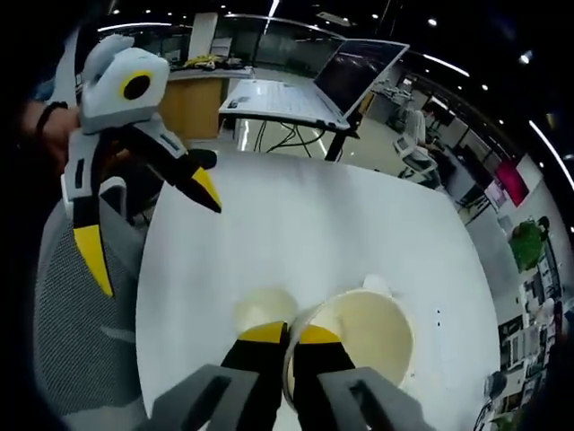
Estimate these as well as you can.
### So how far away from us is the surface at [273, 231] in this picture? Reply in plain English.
0.334 meters from the camera.

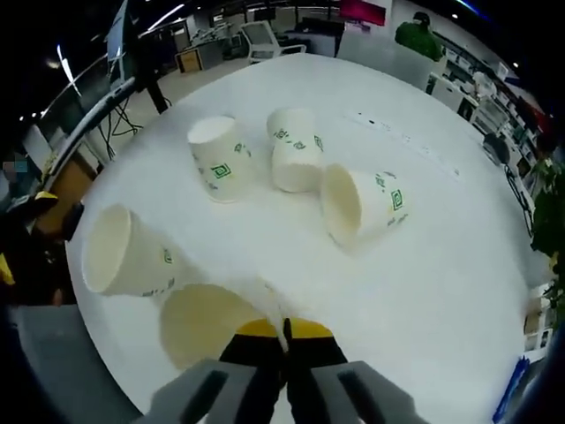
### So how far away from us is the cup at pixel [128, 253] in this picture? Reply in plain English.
0.085 meters from the camera.

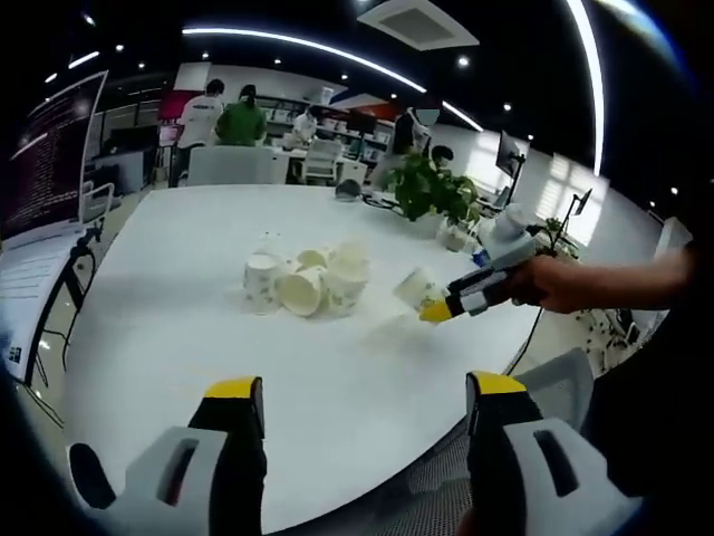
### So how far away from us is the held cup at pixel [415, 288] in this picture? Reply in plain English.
0.338 meters from the camera.

